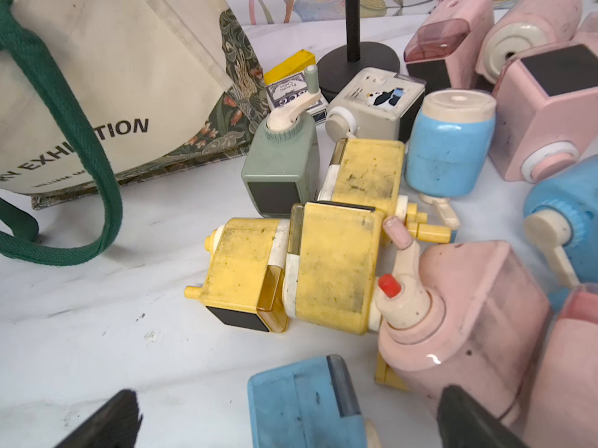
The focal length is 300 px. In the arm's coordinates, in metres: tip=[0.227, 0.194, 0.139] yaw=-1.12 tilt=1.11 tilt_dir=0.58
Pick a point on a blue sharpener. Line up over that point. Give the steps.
Blue sharpener: at (305, 440)
Where the gripper would land: (318, 435)
Gap right in the picture: about -0.007 m
Gap up in the picture: about -0.002 m
Picture right, in the arm's axes = (cos(yaw), sin(yaw)) = (cos(-1.12), sin(-1.12)) = (0.436, -0.900)
Picture up, in the arm's axes = (-sin(yaw), cos(yaw)) = (0.900, 0.436)
Move = gap right * picture right + gap up * picture up = -0.007 * (0.436, -0.900) + (-0.002) * (0.900, 0.436) = (-0.005, 0.005) m
Target = tip + move = (0.227, 0.194) + (-0.005, 0.005) = (0.222, 0.199) m
Length of the move = sqrt((-0.005)^2 + 0.005^2) = 0.007 m
Already lined up (within 0.02 m)? 0.007 < 0.02, so yes
